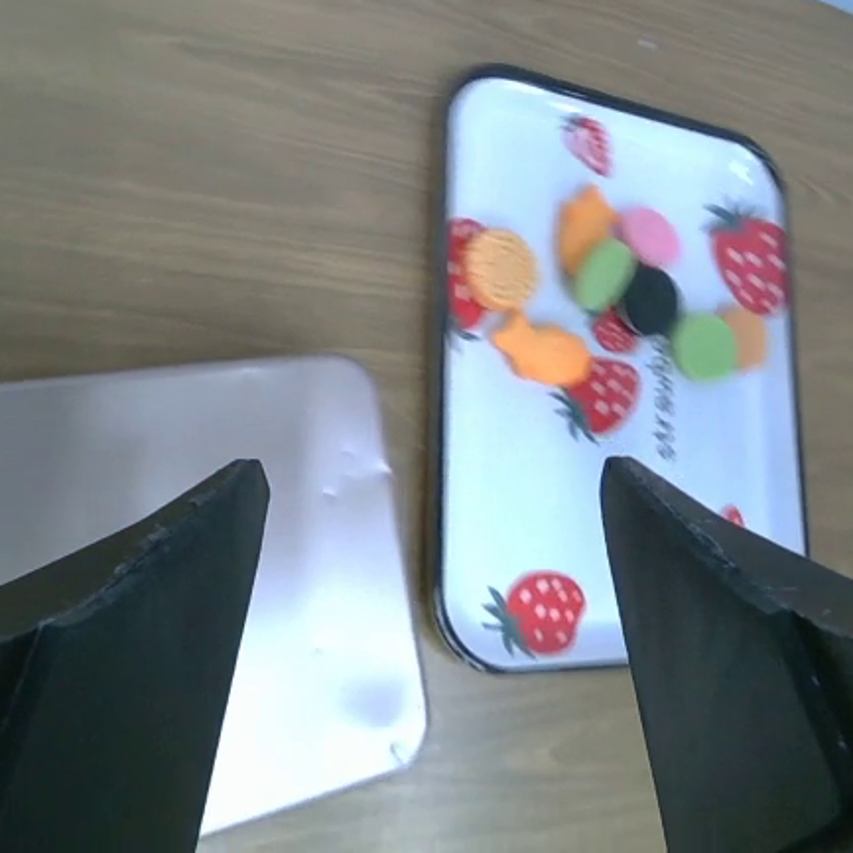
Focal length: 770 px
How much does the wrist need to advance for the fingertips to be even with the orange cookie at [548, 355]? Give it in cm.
About 21.4 centimetres, forward only.
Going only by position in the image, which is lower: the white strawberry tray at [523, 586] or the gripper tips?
In the image, the white strawberry tray at [523, 586] appears lower than the gripper tips.
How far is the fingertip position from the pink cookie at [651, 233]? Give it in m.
0.386 metres from the fingertips.
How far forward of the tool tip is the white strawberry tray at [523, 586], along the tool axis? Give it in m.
The white strawberry tray at [523, 586] is 0.105 metres ahead.
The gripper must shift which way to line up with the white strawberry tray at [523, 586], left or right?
right
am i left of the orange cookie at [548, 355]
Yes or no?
Yes
